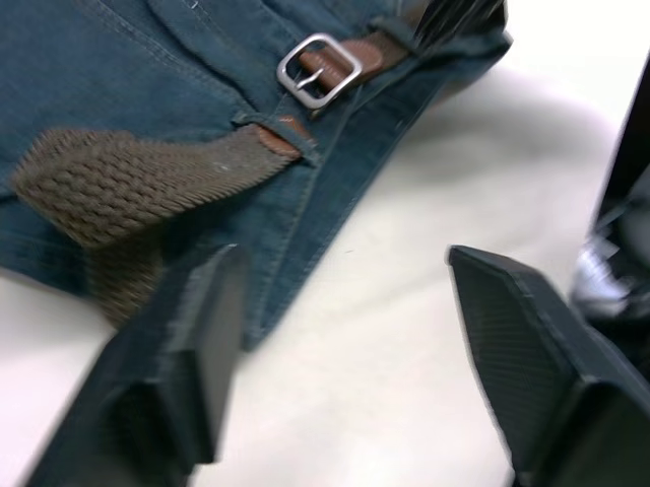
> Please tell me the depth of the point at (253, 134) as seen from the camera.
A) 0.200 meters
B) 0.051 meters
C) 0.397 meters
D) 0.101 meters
A)
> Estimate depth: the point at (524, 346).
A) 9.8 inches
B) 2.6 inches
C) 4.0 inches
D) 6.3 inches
B)
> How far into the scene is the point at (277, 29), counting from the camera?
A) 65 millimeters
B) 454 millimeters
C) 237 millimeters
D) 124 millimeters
C)
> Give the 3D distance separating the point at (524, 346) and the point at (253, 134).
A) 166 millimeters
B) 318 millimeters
A)
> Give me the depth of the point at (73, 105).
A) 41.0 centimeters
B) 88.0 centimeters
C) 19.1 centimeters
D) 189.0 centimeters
C)
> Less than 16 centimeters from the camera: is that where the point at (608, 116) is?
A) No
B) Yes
A)
